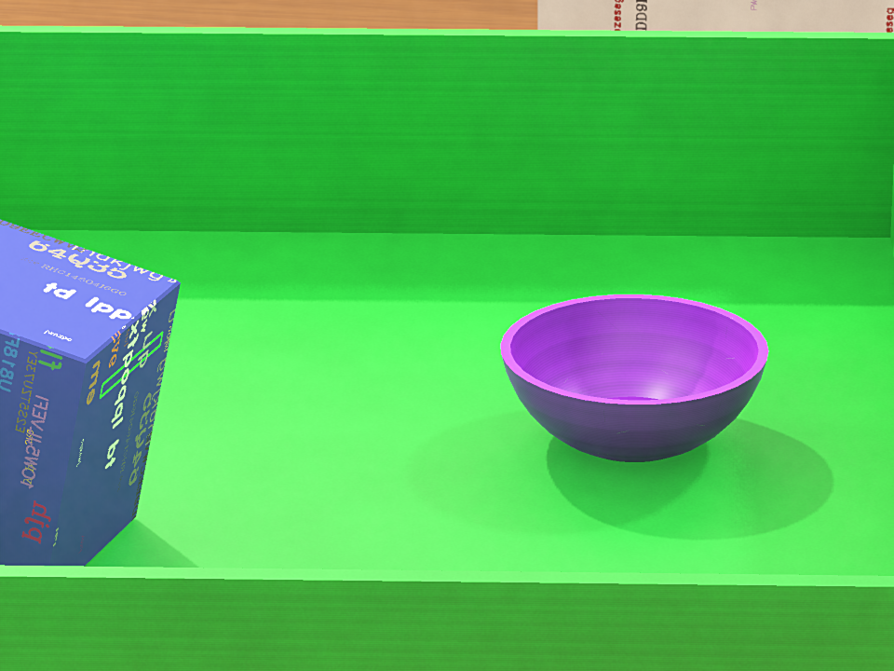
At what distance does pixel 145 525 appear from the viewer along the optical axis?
1189mm

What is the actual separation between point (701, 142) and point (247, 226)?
6.23 inches

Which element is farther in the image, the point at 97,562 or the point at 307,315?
the point at 307,315

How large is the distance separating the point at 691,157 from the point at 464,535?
240 millimetres

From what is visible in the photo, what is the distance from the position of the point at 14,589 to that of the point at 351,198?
15.86 inches

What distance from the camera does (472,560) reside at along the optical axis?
116.8 cm

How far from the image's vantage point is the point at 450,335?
1312 mm

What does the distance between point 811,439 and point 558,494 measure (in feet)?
0.28

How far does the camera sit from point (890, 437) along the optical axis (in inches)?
48.88

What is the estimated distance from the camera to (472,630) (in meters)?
1.01

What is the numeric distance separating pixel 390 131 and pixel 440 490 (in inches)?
7.99

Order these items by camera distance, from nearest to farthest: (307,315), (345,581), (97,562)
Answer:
(345,581) → (97,562) → (307,315)

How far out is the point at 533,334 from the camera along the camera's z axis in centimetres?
125.1

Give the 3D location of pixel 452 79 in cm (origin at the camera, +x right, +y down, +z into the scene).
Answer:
(0.2, -8.6, 136.7)

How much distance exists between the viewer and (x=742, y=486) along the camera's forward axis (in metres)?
1.21

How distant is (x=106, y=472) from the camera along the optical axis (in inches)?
45.34

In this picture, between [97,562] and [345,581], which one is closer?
[345,581]

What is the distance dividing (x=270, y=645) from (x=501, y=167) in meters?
0.40

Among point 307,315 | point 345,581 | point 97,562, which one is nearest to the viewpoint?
point 345,581

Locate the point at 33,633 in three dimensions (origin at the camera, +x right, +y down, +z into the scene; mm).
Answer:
(-103, 74, 1010)

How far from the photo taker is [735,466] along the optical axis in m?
1.22

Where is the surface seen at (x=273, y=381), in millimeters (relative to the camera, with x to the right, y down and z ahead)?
(-55, 15, 1280)
